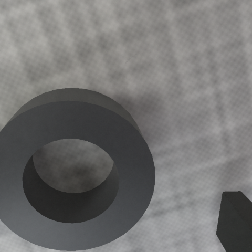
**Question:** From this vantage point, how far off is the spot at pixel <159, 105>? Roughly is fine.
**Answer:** approx. 107 mm

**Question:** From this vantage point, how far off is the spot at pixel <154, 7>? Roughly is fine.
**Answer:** approx. 95 mm

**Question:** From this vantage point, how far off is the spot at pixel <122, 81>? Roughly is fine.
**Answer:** approx. 102 mm

